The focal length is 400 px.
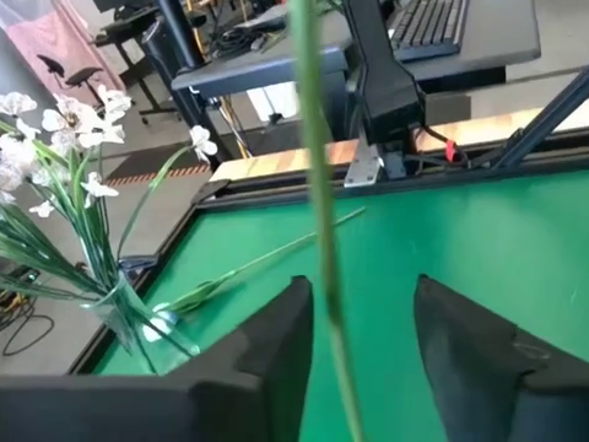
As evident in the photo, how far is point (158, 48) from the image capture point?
6.911 feet

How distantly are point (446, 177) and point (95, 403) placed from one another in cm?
54.8

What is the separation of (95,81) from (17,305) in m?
3.227

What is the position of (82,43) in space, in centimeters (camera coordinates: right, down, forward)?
(-238.2, -200.6, 469.6)

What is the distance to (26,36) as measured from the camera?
455.7 centimetres

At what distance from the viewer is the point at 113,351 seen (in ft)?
1.729

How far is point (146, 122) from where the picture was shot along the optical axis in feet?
13.810

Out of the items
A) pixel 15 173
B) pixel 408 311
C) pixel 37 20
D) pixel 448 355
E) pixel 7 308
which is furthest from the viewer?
pixel 37 20

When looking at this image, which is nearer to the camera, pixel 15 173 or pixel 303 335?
pixel 303 335

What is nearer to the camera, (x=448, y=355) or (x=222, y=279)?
(x=448, y=355)

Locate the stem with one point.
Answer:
[324, 221]

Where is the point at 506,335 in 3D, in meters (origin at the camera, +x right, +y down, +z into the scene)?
(0.038, 0.021, 0.068)

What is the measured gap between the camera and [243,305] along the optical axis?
0.505m

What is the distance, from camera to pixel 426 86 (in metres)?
0.720

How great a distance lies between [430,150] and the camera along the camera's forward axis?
579 mm

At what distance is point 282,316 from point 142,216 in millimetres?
2785

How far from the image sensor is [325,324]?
42.8 cm

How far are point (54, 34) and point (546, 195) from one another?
5459 mm
